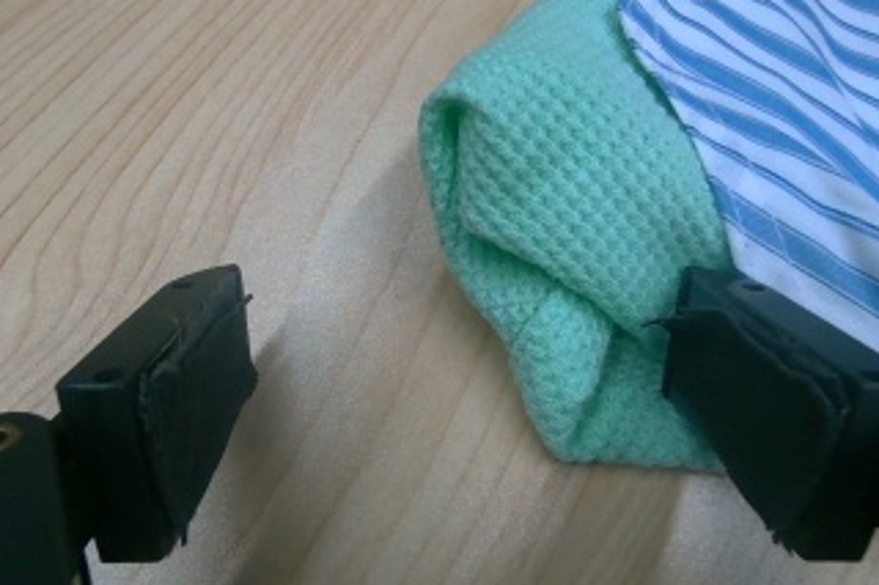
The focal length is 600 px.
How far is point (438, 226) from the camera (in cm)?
10.8
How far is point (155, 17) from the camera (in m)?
0.138
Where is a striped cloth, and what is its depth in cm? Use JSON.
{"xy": [830, 83], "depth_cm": 12.2}
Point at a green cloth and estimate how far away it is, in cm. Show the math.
Location: (578, 218)
Edges: (500, 37), (681, 465)
Span in pixels = √((681 - 500)² + (465 - 37)²) = 465 px
Actual span ≈ 7.6 cm
Distance = focal length · actual span / span in pixels = 600 · 7.6 / 465 = 9.8 cm
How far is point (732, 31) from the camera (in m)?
0.116
